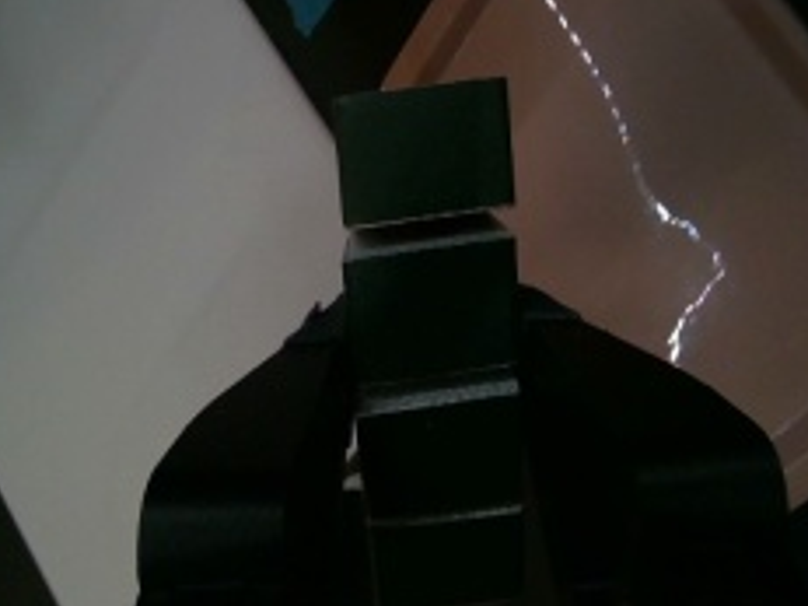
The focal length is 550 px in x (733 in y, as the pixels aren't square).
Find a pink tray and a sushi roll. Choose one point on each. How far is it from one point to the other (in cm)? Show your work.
Pink tray: at (648, 50), depth ~ 24.4 cm
Sushi roll: at (424, 169), depth ~ 11.9 cm
Offset across the image ~ 11.9 cm
Depth offset = 24.4 - 11.9 = 12.5 cm
Straight-line distance = sqrt(offset across the image**2 + depth offset**2) = sqrt(11.9**2 + 12.5**2) = 17.3 cm
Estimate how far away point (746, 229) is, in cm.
23.4
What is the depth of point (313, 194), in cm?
28.8
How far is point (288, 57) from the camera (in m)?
0.292
